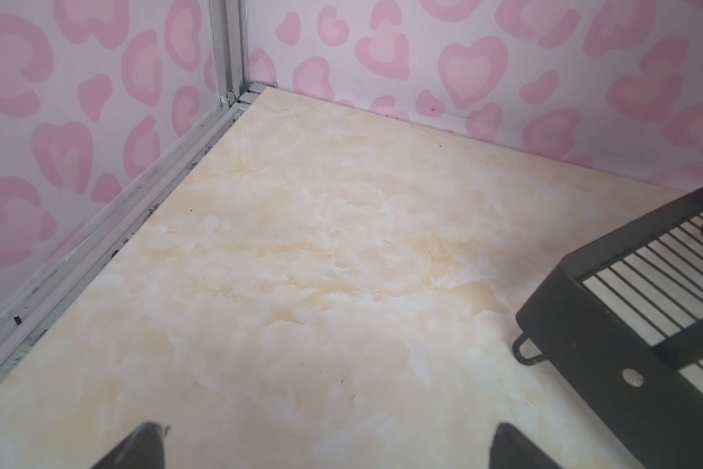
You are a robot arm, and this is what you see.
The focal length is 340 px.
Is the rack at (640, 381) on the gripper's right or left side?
right
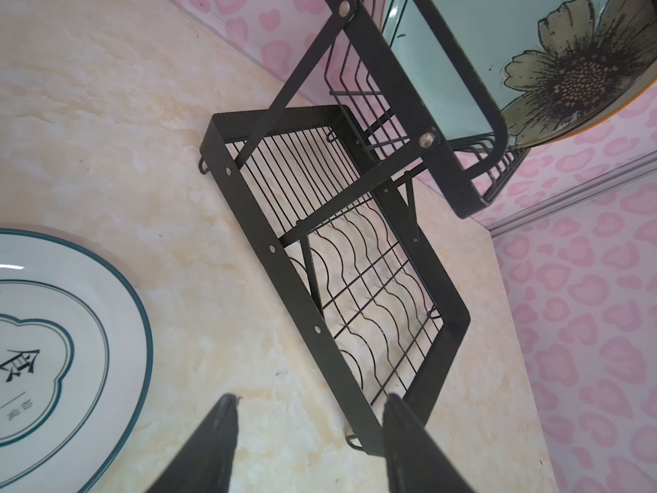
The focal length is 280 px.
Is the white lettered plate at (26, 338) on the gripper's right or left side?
left
